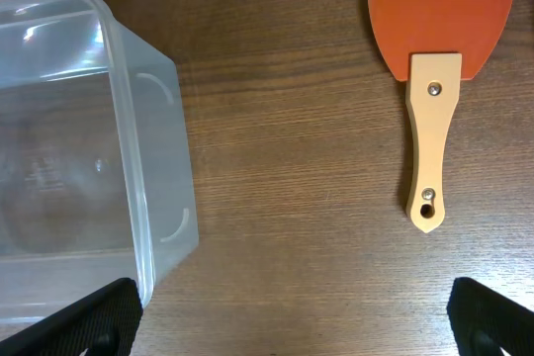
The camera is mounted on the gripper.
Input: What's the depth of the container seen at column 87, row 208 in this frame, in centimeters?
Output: 29.5 cm
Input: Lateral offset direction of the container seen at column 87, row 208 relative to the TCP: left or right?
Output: left
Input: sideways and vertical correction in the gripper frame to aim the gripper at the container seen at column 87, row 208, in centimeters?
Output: left by 18.8 cm; down by 7.7 cm
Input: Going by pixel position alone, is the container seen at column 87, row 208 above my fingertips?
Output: yes
